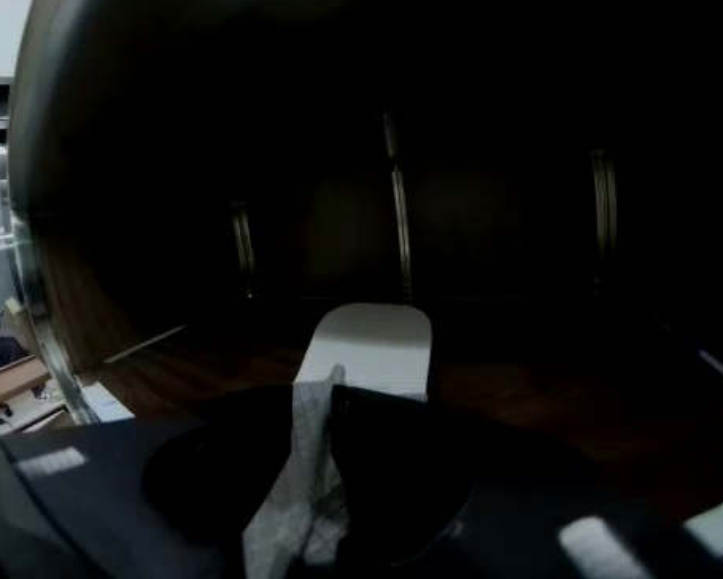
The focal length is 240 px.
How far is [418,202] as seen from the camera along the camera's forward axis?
0.385m

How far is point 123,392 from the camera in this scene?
0.172m

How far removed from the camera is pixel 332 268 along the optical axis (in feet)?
1.541

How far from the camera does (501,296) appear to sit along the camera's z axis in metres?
0.401

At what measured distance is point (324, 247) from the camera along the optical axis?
461mm

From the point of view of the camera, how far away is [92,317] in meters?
0.208

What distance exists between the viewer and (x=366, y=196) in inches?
15.95

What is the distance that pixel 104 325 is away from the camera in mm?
224

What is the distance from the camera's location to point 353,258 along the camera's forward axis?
451 mm
